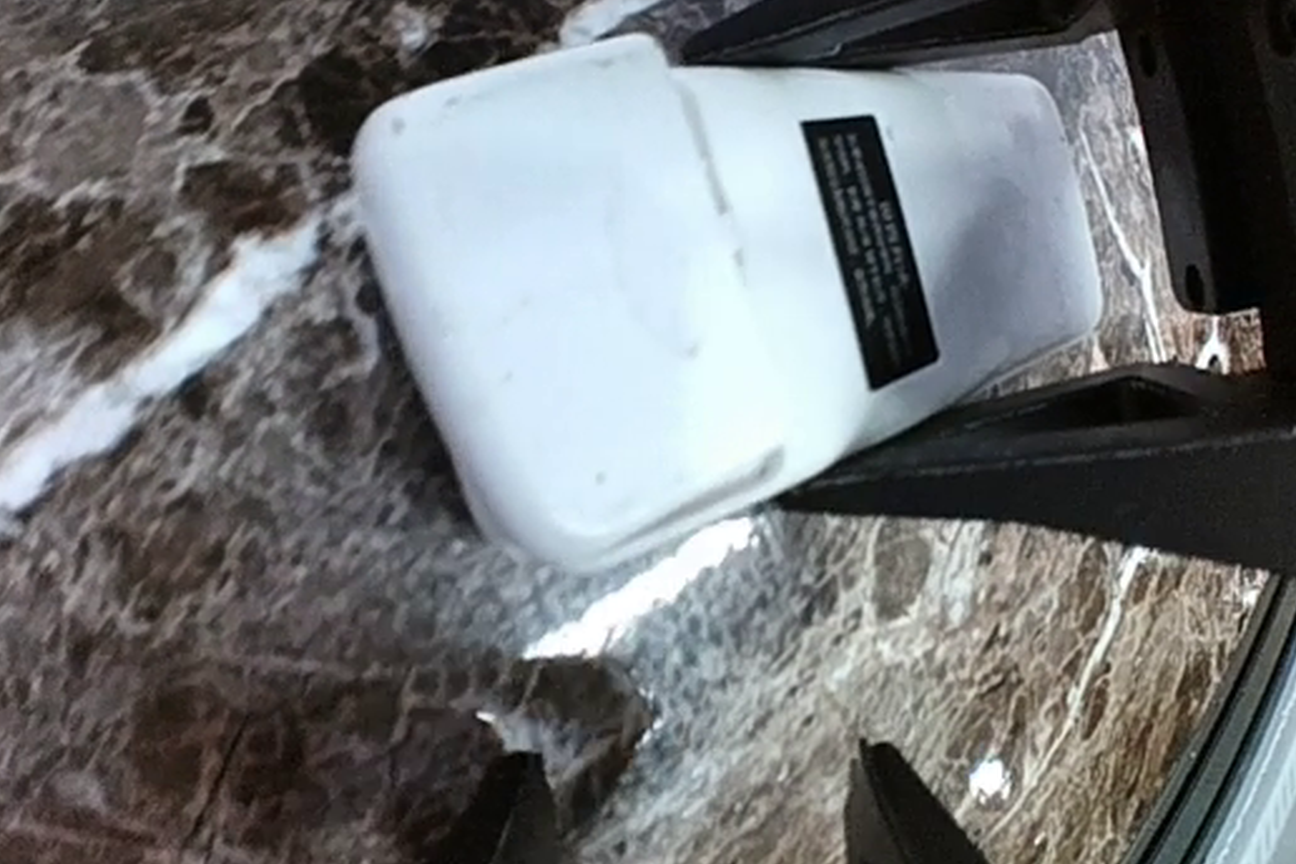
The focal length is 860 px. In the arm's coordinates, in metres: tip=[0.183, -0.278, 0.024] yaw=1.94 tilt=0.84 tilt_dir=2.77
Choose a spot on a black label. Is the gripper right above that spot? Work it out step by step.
Black label: pixel (880, 270)
Spot straight below the gripper: (631, 754)
Offset right in the picture ≈ 0.028 m
Offset up in the picture ≈ 0.065 m
Picture right, in the arm's axes = (cos(yaw), sin(yaw)) = (cos(1.94), sin(1.94)) = (-0.361, 0.933)
Picture up, in the arm's axes = (-sin(yaw), cos(yaw)) = (-0.933, -0.361)
Move = offset right × picture right + offset up × picture up = 0.028 × (-0.361, 0.933) + 0.065 × (-0.933, -0.361) = (-0.071, 0.003) m
Goal = tip + move = (0.183, -0.278) + (-0.071, 0.003) = (0.112, -0.275) m
Distance to move = √((-0.071)² + 0.003²) = 0.071 m
Lined up (within 0.02 m)? 0.071 ≥ 0.02, so no
